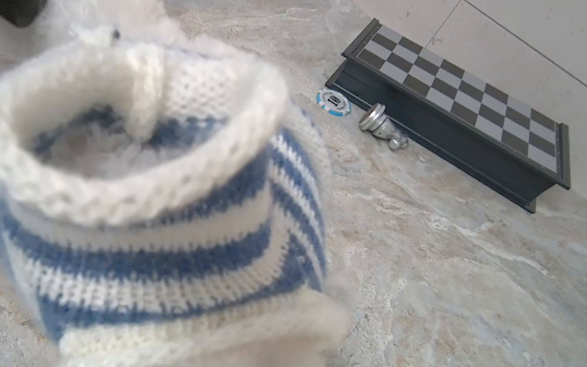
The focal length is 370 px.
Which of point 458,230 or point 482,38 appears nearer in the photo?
point 458,230

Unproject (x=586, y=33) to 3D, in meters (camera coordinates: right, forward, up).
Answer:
(0.306, 0.532, 0.150)

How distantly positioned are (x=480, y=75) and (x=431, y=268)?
1.141ft

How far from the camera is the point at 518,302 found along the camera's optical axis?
1.215 ft

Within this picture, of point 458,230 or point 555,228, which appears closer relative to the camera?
point 458,230

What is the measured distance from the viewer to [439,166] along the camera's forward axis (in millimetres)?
458

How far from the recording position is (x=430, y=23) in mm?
633

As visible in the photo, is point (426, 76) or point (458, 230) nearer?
point (458, 230)

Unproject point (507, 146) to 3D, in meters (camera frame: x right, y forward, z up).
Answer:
(0.204, 0.455, 0.032)

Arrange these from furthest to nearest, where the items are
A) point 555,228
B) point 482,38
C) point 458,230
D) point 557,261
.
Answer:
point 482,38 > point 555,228 > point 557,261 > point 458,230

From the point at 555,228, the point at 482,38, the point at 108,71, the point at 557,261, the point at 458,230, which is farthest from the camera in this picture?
the point at 482,38

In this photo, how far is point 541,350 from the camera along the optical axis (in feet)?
1.14

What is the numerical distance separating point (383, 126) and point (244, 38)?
19.2 cm

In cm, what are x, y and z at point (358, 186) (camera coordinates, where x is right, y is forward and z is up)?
(5.6, 38.1, -0.5)

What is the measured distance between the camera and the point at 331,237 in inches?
12.80

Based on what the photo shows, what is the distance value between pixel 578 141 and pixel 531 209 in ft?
0.47

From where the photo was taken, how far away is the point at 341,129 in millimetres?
429

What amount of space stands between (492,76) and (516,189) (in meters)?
0.19

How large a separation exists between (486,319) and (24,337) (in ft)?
1.12

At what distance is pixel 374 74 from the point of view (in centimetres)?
45.3

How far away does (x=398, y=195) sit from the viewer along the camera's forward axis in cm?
39.7

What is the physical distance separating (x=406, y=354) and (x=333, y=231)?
9.9cm

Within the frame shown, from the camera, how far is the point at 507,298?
36.9 cm
